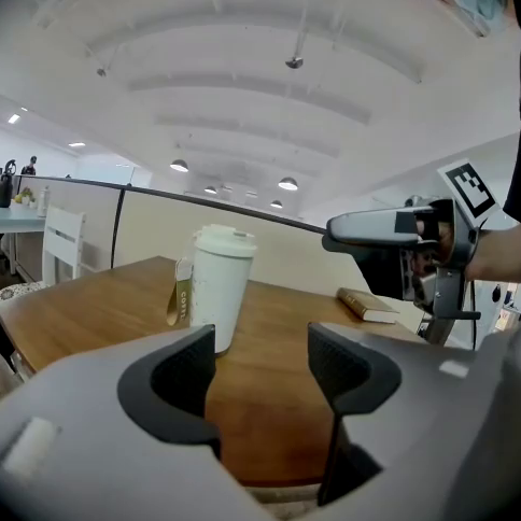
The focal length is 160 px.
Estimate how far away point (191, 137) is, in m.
4.058
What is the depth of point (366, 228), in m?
0.117
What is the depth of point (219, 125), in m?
3.562
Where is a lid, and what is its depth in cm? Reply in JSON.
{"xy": [214, 239], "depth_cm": 18.8}
